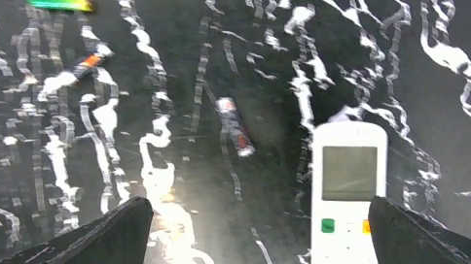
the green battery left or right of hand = left
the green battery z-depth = 27.2 cm
